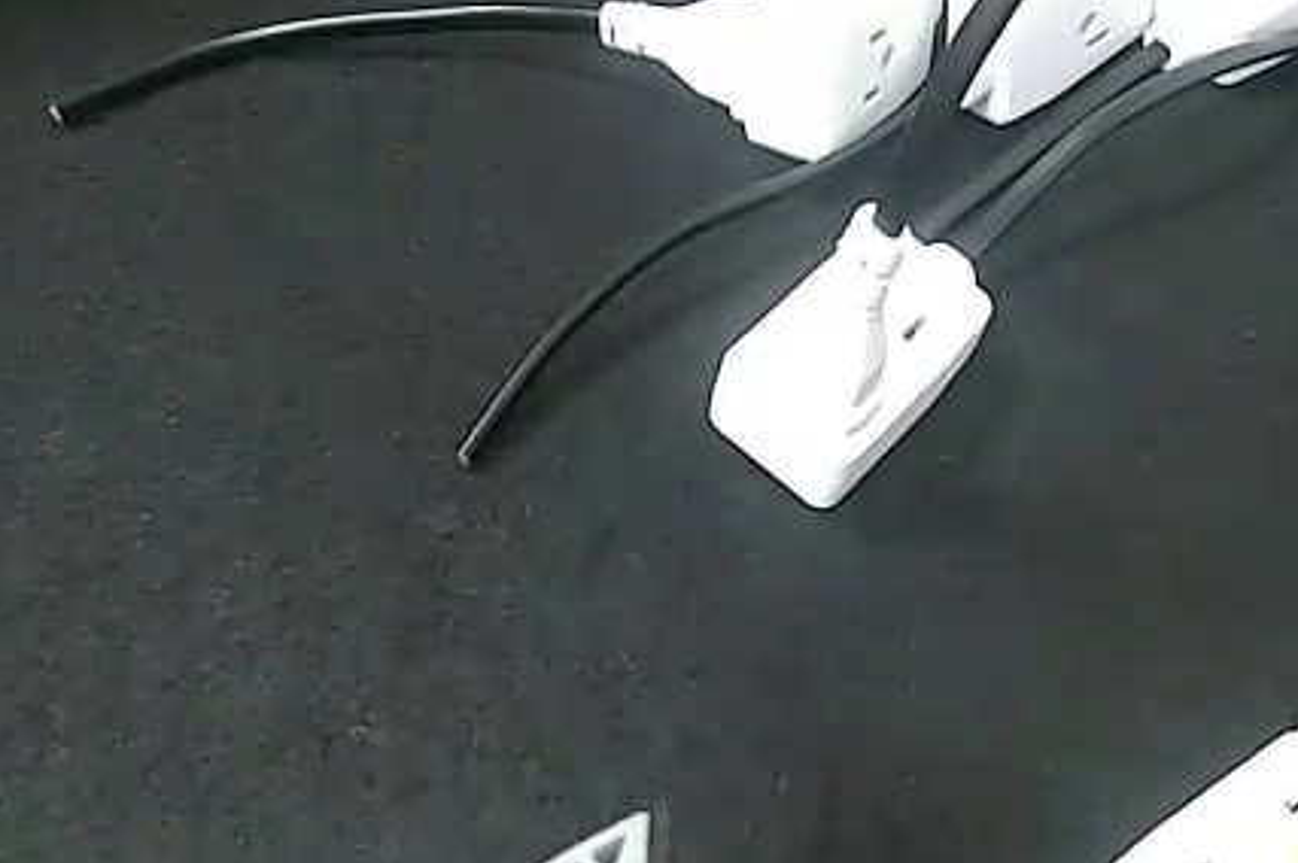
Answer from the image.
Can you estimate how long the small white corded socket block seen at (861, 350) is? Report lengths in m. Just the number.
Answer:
0.055
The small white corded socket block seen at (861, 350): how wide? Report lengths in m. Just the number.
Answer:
0.032
